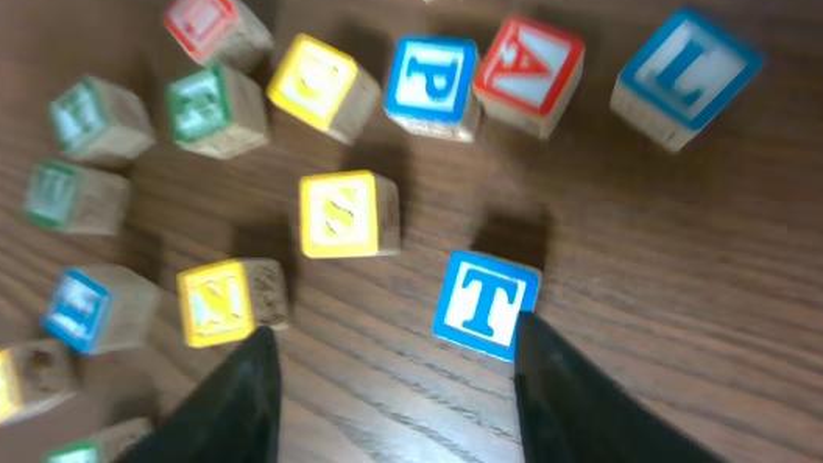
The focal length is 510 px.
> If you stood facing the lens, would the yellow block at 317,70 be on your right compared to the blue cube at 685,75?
yes
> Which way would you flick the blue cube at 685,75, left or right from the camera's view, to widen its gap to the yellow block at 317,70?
right
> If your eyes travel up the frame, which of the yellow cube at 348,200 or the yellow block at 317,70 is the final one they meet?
the yellow block
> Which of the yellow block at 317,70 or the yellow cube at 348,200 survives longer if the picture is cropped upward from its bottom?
the yellow block
